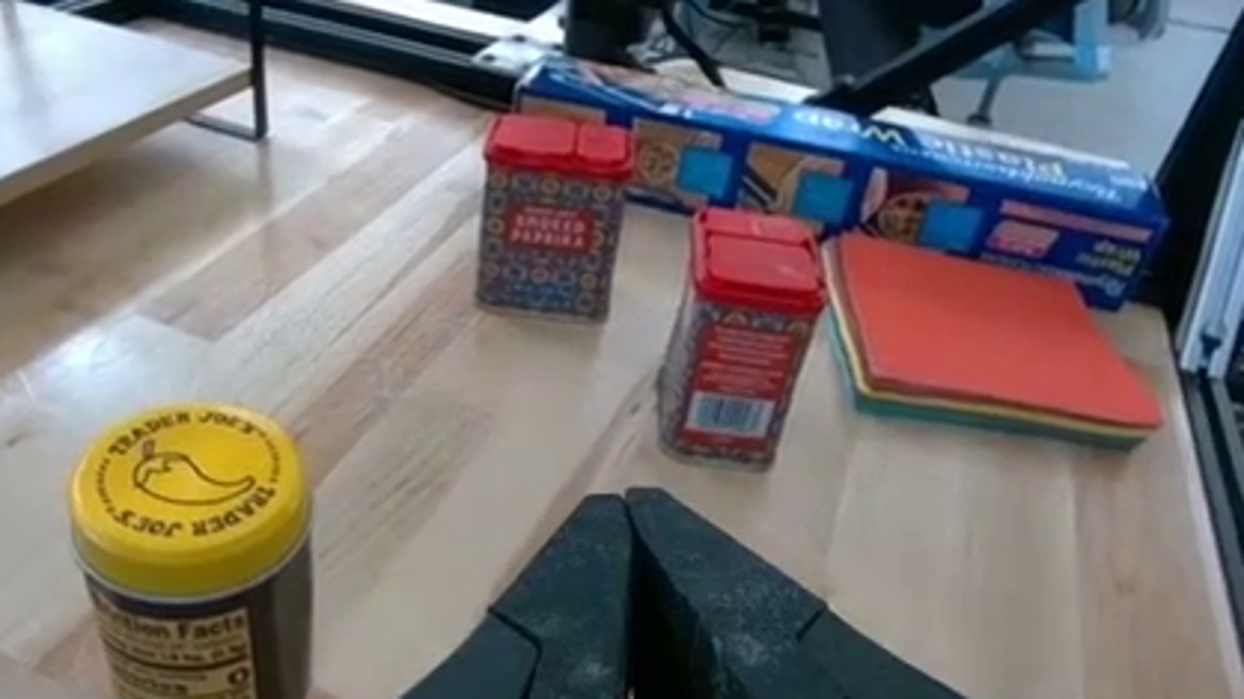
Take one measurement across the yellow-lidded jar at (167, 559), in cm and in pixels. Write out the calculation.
Real size ≈ 4.7 cm
Edges: (78, 559), (311, 559)
Size in the image = 311 - 78 = 233 px
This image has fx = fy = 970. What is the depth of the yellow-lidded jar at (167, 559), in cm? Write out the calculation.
Depth = focal length * real size / size in the image = 970 * 4.7 / 233 = 19.6 cm
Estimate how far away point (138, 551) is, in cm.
18.8
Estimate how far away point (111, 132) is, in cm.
48.0
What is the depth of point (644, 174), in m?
0.555
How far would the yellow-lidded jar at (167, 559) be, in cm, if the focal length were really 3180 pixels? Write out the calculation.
Depth = focal length * real size / size in the image = 3180 * 4.7 / 233 = 64.1 cm
